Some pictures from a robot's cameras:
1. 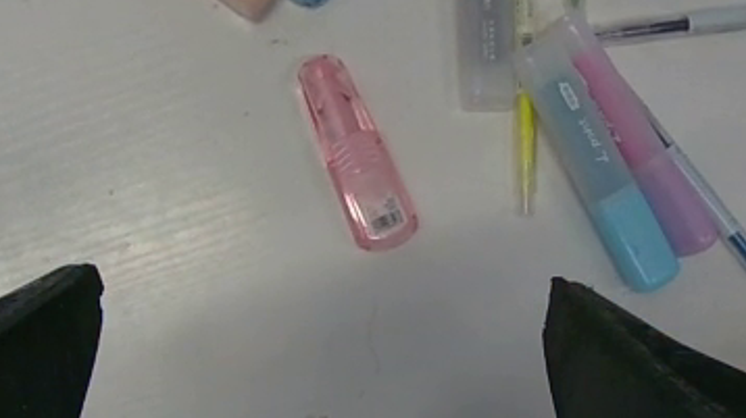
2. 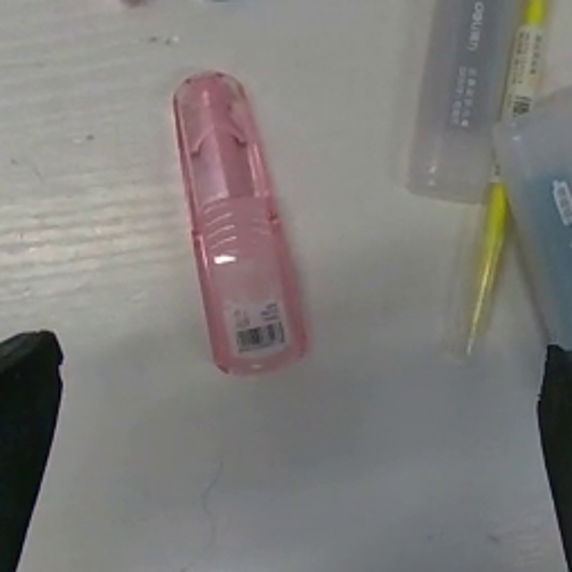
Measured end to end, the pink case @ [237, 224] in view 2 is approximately 8.4cm.
